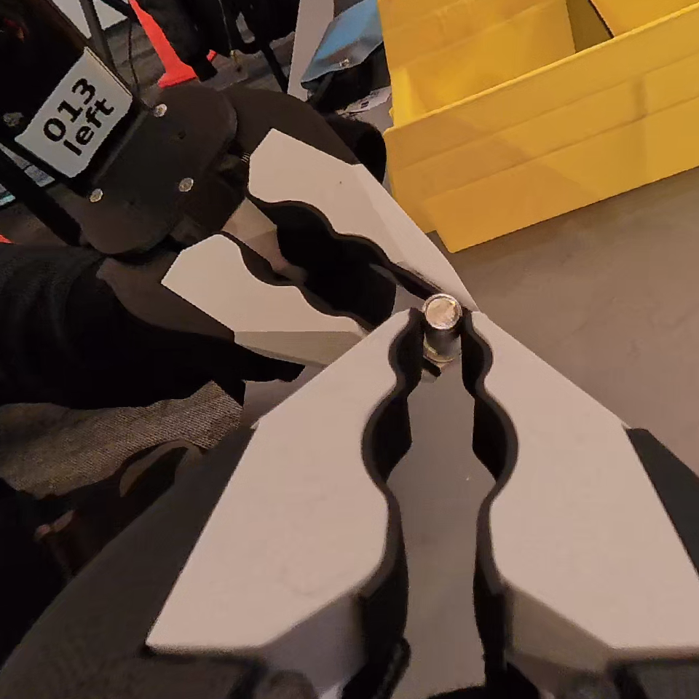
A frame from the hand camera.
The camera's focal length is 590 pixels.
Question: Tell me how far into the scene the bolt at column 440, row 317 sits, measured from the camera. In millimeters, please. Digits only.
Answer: 140

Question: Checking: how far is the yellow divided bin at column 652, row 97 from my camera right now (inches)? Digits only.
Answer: 11.7

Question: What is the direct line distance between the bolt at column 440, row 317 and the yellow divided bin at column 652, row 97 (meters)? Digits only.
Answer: 0.248

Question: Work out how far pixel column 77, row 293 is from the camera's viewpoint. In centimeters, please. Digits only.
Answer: 34.3

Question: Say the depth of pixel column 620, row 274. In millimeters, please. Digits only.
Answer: 313

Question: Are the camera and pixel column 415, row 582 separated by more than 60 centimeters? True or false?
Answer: false

